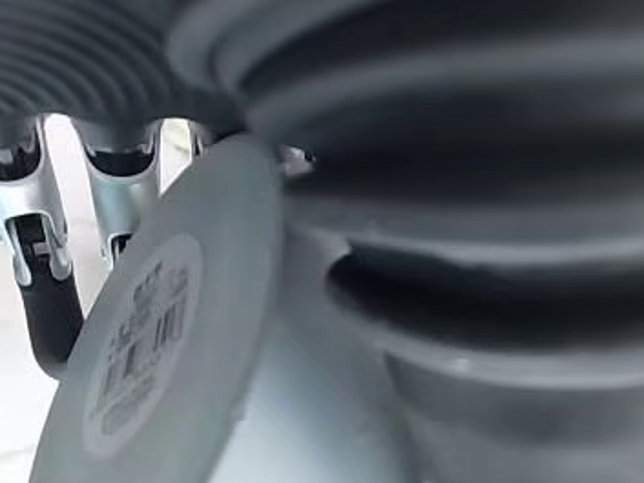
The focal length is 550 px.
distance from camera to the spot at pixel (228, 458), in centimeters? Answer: 6.4
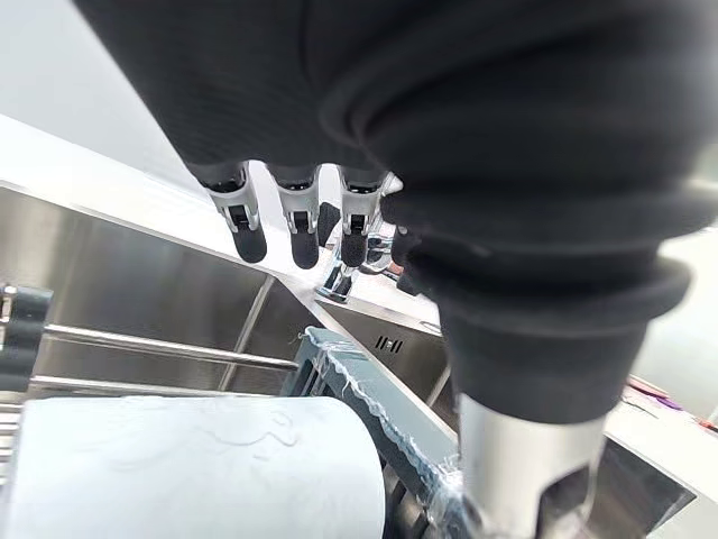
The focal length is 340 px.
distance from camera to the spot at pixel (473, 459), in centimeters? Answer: 9.0
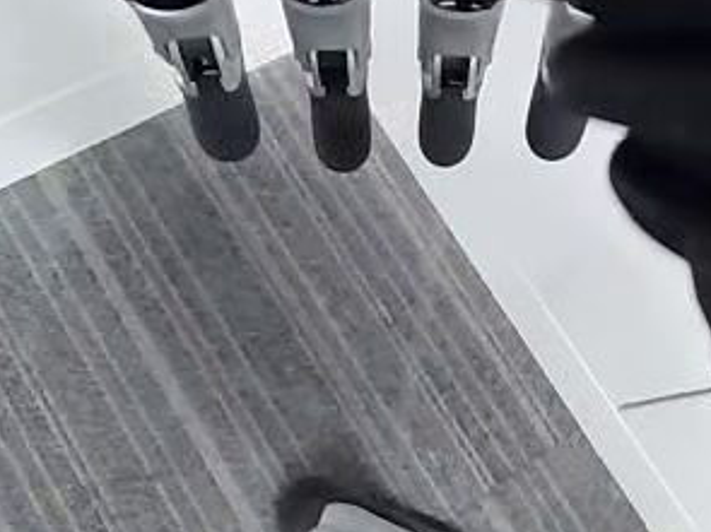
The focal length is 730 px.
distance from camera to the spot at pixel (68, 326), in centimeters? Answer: 58.6
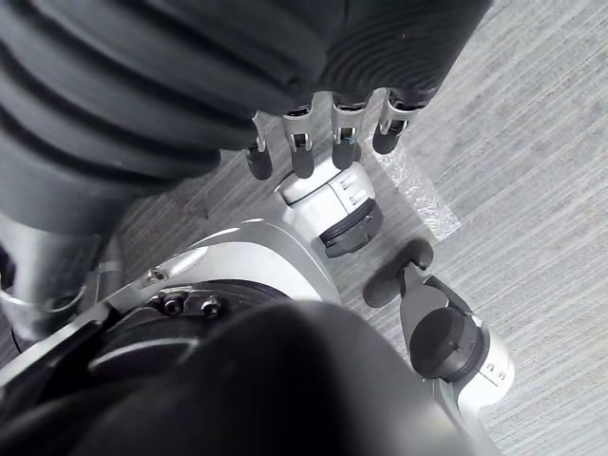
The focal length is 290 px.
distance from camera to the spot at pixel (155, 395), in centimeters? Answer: 7.0
